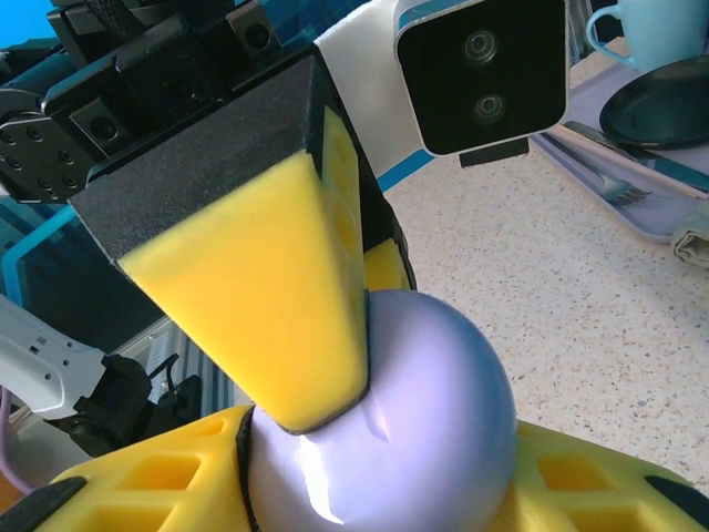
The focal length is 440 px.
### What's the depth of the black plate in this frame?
459 millimeters.

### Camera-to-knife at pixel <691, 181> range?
384 millimeters.

